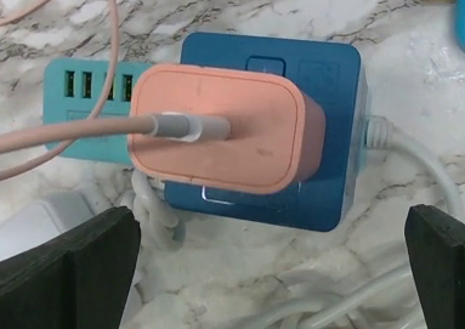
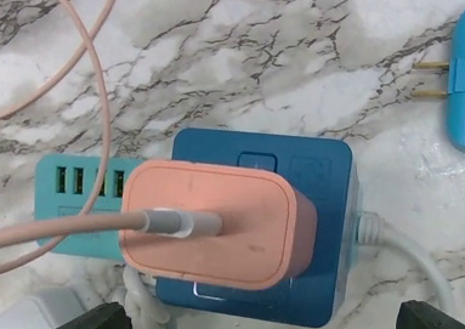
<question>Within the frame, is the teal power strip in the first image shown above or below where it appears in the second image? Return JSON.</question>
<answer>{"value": "above"}</answer>
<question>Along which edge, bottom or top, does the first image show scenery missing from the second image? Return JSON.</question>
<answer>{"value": "bottom"}</answer>
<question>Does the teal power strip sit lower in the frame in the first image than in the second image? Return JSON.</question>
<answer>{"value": "no"}</answer>
